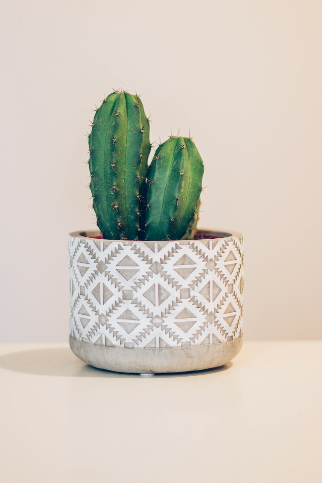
Q: To pick up the patterned planter at pixel (155, 302), how wide is it across? A rough figure will do.
A: approx. 0.12 meters
Q: How long is the green cactus at pixel (118, 166) physically? A rough figure will do.
A: approx. 0.11 meters
Q: The green cactus at pixel (118, 166) — depth? A rough figure will do.
A: approx. 0.63 meters
